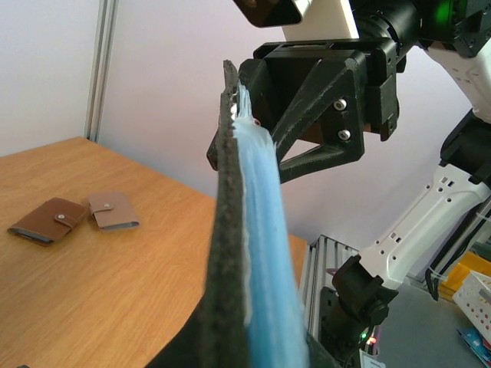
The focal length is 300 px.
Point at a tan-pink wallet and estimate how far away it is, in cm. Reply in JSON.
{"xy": [113, 211], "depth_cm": 58.9}
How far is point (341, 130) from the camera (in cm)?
18.2
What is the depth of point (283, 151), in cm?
15.9
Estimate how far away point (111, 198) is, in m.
0.62
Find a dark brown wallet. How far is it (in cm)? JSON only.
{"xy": [42, 221], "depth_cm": 51.0}
